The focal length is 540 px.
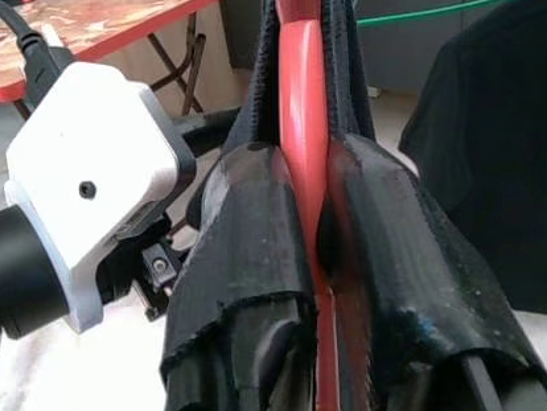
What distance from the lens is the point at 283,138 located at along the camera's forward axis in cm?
9.3

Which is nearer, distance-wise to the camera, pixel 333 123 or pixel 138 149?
pixel 333 123

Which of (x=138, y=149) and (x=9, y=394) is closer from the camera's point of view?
(x=138, y=149)

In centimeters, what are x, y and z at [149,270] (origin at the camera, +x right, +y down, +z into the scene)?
(-4.7, 2.5, 20.7)

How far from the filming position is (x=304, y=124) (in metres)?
0.09

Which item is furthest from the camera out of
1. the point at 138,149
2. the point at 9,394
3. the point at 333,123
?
the point at 9,394

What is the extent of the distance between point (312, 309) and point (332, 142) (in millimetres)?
36

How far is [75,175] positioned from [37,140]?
0.02 m

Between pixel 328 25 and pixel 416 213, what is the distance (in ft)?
0.15

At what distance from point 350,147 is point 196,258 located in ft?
0.11

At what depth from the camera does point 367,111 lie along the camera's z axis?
0.12 m

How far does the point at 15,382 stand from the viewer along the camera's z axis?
0.96m

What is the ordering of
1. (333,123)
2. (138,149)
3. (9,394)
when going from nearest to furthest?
(333,123)
(138,149)
(9,394)

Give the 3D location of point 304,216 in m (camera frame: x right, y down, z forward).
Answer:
(0.005, 0.002, 0.088)

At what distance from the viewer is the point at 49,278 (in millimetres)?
190

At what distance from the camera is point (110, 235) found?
0.17 meters

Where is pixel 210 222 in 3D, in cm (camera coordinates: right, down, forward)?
(-0.9, 0.2, 7.5)

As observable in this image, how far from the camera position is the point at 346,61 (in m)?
0.10

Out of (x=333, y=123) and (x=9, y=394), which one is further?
(x=9, y=394)

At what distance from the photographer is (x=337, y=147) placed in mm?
91

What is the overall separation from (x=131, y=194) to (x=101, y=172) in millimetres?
13

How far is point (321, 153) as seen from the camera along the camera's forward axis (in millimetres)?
91

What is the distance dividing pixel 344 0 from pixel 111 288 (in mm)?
144
